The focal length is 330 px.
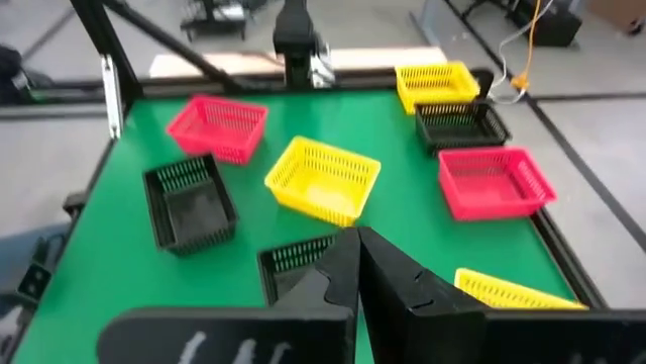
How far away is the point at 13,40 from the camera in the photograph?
2.366 metres

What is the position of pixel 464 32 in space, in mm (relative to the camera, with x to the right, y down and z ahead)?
(1107, -1191, 2565)

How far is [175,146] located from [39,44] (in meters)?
2.666

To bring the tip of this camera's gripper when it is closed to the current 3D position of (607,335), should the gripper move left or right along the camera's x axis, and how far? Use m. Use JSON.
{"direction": "right", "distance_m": 0.020}

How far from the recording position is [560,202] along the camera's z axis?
4.945 ft

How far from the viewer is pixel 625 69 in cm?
226.3

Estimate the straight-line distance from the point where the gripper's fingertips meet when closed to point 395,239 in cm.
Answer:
39.4

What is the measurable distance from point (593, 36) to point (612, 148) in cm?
139.0

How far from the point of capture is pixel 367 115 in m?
0.672

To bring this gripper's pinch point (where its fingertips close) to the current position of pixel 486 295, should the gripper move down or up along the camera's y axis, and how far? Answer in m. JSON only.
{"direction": "down", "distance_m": 0.121}

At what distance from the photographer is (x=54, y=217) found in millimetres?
1393

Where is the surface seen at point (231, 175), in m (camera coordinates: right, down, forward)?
(-0.160, -0.014, 0.561)

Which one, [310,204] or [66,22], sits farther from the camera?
[66,22]

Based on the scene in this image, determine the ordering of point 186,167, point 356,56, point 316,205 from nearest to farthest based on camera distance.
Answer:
point 316,205 < point 186,167 < point 356,56

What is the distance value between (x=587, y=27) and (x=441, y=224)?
3.225 m

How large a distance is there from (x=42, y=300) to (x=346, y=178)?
44.9 cm

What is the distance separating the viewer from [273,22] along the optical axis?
261.0cm

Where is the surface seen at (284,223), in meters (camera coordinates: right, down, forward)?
(-0.062, 0.061, 0.500)

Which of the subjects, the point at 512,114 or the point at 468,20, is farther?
the point at 468,20

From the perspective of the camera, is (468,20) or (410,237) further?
(468,20)

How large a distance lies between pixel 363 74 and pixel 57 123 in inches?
73.91

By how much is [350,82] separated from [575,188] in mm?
1448

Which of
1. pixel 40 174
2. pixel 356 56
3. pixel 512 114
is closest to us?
pixel 356 56

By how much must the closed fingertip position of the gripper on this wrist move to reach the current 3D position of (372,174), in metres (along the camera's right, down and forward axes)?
(0.065, -0.033, 0.403)

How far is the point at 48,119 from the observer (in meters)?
1.798

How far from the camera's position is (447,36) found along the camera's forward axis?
2515mm

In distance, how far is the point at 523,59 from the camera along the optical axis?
2.321 meters
